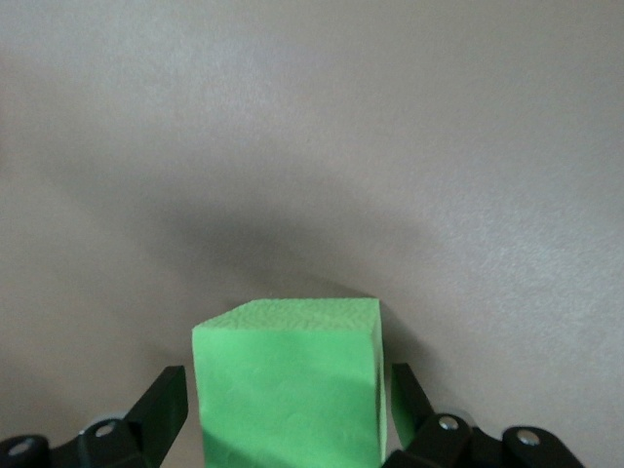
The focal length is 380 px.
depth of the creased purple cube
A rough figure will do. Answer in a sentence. No creased purple cube in view, so I can't say.
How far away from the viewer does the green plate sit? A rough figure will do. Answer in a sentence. I can't see the green plate here.
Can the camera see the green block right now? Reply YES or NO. YES
